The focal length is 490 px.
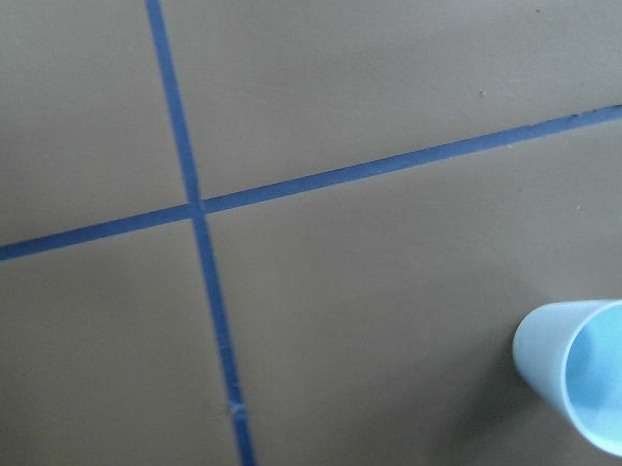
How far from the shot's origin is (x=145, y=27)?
1.114 feet

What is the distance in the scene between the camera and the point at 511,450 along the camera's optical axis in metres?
0.33

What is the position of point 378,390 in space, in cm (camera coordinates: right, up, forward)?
(4.5, -10.4, 33.0)

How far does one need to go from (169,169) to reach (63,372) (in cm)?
15.1

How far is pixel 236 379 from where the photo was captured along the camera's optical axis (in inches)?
12.93

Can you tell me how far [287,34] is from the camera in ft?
1.12

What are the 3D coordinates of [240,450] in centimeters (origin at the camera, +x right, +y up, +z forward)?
(-4.6, -14.3, 32.6)

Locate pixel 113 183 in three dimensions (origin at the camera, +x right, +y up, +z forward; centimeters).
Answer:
(-13.4, 3.4, 33.4)

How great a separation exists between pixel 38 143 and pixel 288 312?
0.672ft

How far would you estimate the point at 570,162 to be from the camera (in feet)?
1.12

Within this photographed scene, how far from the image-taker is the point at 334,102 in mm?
340

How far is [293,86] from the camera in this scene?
1.113 ft

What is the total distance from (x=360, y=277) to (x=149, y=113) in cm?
18.3

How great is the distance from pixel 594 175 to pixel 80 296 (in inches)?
14.14

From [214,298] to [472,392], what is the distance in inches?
7.21

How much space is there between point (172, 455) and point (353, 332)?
0.14 m

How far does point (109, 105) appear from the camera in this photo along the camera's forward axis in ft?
1.10

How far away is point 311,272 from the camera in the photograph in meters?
0.33
